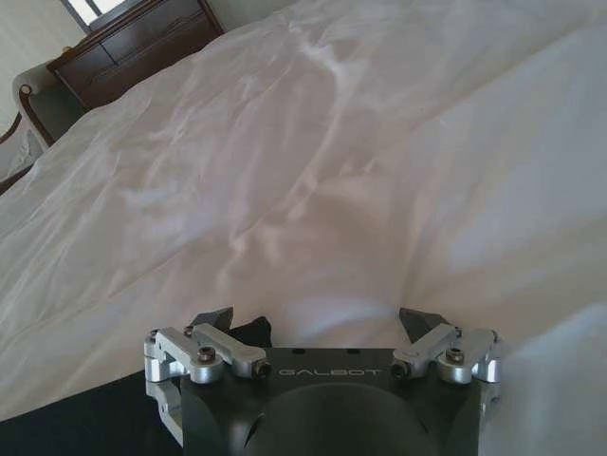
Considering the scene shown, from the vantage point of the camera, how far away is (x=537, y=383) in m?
0.141

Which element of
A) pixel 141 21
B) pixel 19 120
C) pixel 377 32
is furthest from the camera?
pixel 19 120

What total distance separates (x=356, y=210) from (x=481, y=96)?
12.7 cm

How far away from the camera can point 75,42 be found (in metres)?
2.792

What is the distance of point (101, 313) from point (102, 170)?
0.394m

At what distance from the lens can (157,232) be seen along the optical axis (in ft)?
1.274

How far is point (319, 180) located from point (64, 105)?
120.05 inches

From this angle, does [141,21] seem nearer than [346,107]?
No

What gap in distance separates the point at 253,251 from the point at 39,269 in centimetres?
32.1

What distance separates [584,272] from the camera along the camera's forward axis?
16.2 cm

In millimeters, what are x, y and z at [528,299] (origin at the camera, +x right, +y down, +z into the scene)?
(102, 30, 164)

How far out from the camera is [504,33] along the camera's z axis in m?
0.339

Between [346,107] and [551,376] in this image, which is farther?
[346,107]

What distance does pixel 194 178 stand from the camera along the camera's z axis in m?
0.435

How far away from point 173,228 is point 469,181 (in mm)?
281

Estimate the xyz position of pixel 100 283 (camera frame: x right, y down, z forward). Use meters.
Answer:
(-0.194, 0.051, 0.362)

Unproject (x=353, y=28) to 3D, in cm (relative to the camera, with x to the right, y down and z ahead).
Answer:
(8.5, -31.4, 57.4)

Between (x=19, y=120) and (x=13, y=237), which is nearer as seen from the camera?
(x=13, y=237)

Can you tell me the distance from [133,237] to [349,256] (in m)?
0.270

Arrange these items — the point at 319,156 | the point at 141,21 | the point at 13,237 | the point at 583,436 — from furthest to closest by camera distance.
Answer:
the point at 141,21, the point at 13,237, the point at 319,156, the point at 583,436

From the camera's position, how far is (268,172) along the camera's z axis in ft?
1.237

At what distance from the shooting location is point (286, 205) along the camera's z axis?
32.0 centimetres

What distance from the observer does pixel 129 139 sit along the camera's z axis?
0.701 m
